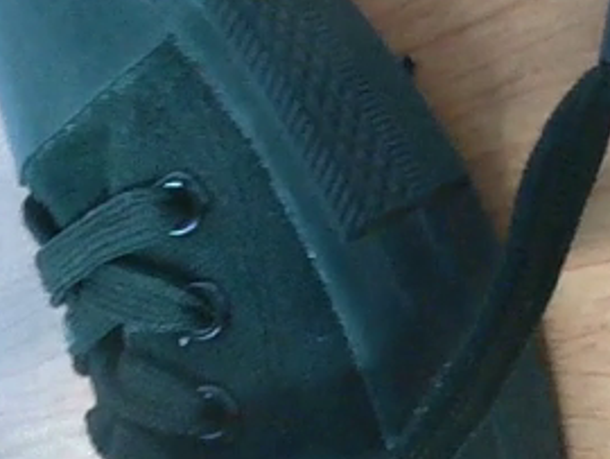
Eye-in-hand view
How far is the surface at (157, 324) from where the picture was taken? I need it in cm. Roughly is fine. ~14 cm.
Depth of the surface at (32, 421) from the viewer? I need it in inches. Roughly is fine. ~14 in.
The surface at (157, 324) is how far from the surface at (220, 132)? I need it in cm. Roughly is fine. ~3 cm.
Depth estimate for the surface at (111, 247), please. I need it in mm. ~141 mm.
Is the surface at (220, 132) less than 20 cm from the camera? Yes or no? Yes.
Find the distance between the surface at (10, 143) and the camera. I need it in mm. ~168 mm.
